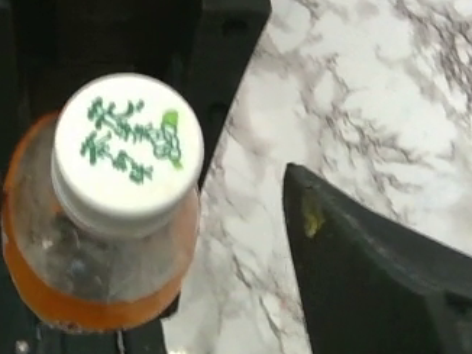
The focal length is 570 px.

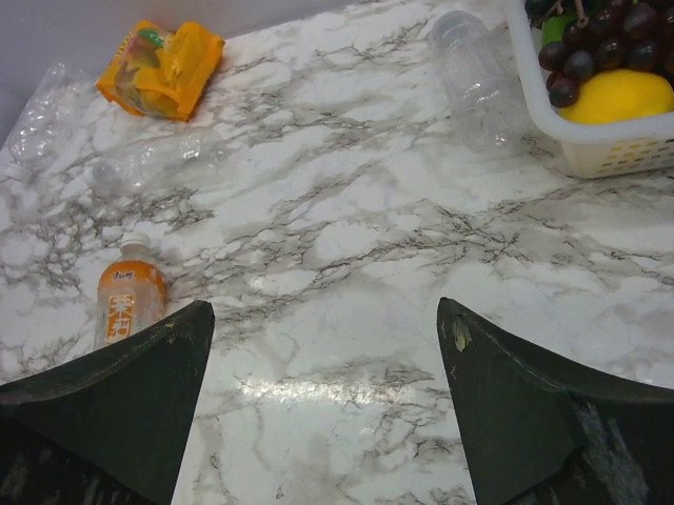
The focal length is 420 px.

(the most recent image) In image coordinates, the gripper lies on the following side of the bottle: right.
